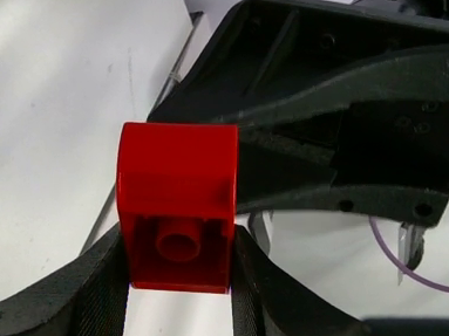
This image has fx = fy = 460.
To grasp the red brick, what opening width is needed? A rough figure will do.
3 centimetres.
